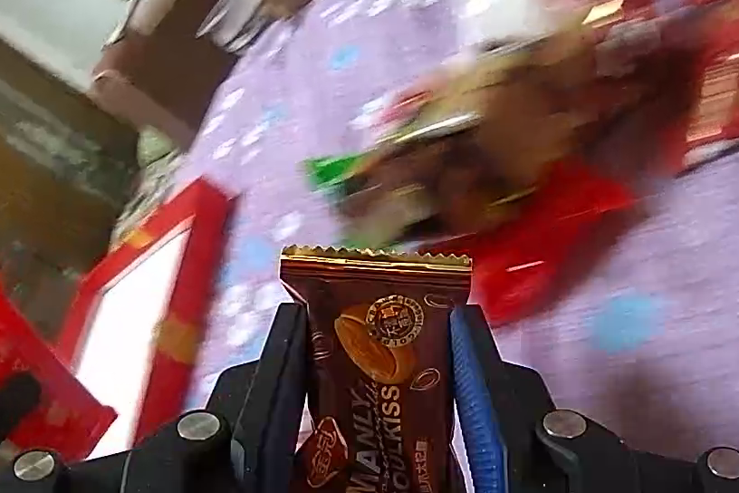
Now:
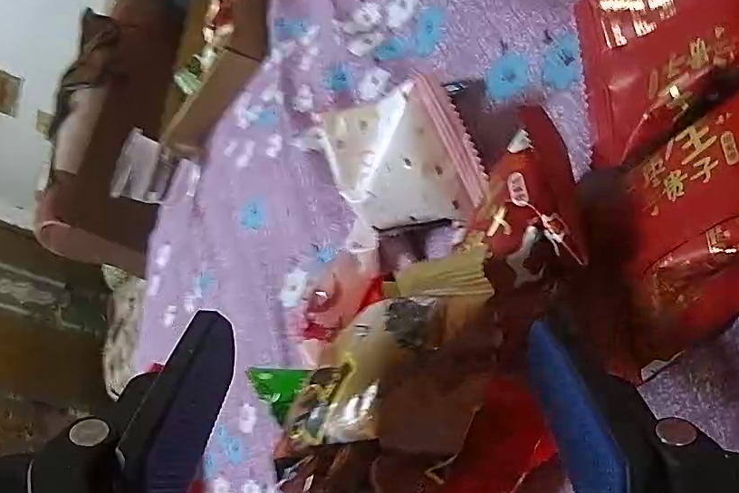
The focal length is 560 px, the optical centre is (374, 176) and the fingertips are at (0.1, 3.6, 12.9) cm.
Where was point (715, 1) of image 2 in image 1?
out of view
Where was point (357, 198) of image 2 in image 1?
[467, 15]
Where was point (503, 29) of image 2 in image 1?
out of view
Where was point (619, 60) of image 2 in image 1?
out of view
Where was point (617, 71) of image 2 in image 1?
out of view
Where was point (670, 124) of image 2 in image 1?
out of view
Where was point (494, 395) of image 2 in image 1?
[560, 167]
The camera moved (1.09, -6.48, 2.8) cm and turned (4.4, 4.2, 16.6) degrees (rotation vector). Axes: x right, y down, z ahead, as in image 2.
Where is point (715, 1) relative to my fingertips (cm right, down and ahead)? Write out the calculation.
In image 1: out of view, so can't triangulate
Depth ≈ 10.9 cm
Right of the camera ≈ 8.0 cm
Down from the camera ≈ -4.1 cm
Offset = (right, down, depth) - fingertips = (8.0, -4.1, 10.9) - (0.1, 3.6, 12.9) = (7.9, -7.7, -2.0) cm
Between the fingers? no
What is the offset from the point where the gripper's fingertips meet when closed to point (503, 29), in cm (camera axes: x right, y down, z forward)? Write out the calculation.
In image 1: out of view, so can't triangulate
Depth ≈ 21.1 cm
Right of the camera ≈ 5.1 cm
Down from the camera ≈ -5.8 cm
Offset = (right, down, depth) - fingertips = (5.1, -5.8, 21.1) - (0.1, 3.6, 12.9) = (5.0, -9.4, 8.2) cm
Between the fingers? no
